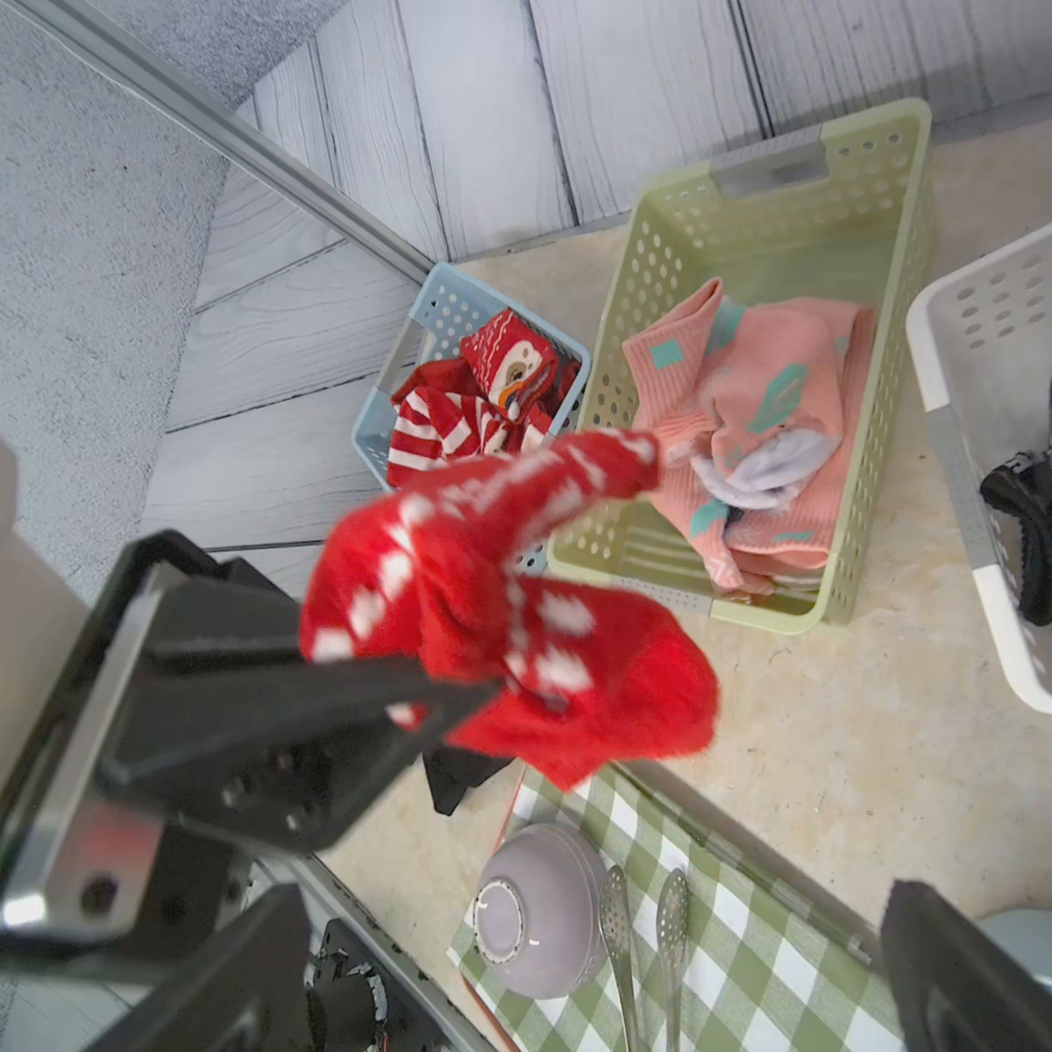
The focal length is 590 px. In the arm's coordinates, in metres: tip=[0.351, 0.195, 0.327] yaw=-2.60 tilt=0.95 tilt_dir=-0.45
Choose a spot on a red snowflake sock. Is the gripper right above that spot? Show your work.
Red snowflake sock: at (607, 677)
Spot straight below the gripper: (938, 791)
Error right in the picture ≈ -0.016 m
Error up in the picture ≈ 0.035 m
Picture right, in the arm's axes = (cos(yaw), sin(yaw)) = (cos(-2.60), sin(-2.60)) = (-0.857, -0.516)
Picture up, in the arm's axes = (-sin(yaw), cos(yaw)) = (0.516, -0.857)
Move = error right · picture right + error up · picture up = -0.016 · (-0.857, -0.516) + 0.035 · (0.516, -0.857) = (0.032, -0.022) m
Target = tip + move = (0.351, 0.195) + (0.032, -0.022) = (0.383, 0.173) m
Distance to move = √(0.032² + (-0.022)²) = 0.039 m
Lined up (within 0.02 m)? 0.039 ≥ 0.02, so no
